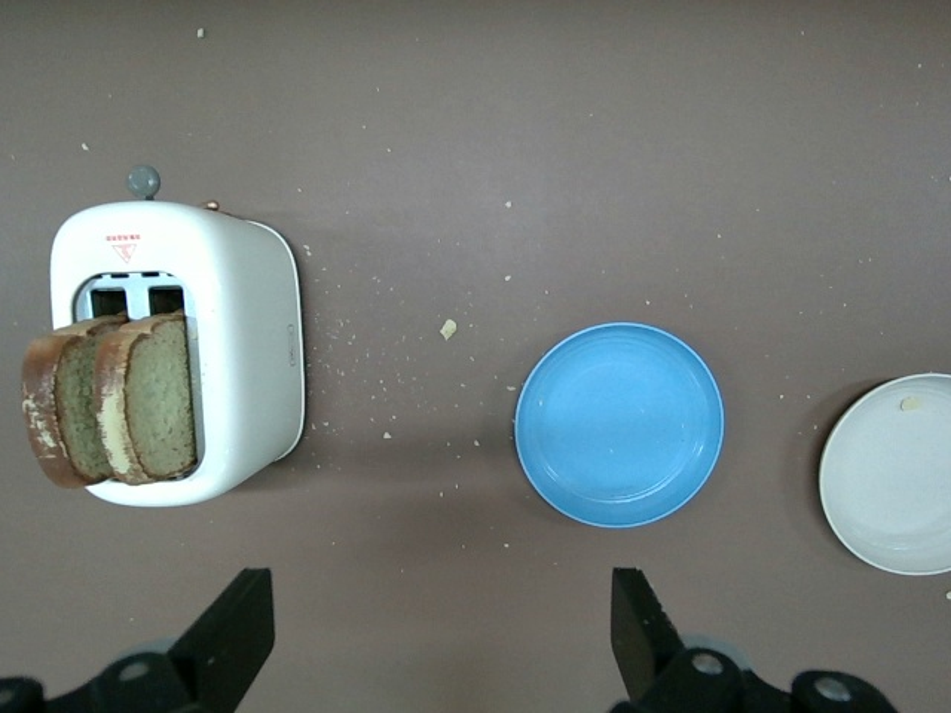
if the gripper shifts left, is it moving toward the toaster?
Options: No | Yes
Yes
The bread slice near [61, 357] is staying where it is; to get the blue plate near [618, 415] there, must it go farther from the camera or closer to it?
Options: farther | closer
closer
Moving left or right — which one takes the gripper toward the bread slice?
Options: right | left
left
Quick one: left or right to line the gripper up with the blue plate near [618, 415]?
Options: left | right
right
